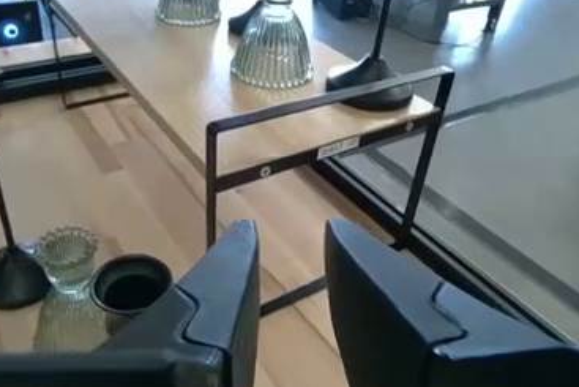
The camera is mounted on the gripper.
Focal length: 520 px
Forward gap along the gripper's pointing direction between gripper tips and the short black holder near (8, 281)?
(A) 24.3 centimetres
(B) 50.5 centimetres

(A) 24.3 centimetres

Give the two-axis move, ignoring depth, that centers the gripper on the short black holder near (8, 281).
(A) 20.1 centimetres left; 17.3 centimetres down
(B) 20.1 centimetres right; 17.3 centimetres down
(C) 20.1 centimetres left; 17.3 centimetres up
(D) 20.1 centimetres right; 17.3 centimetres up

(A) 20.1 centimetres left; 17.3 centimetres down

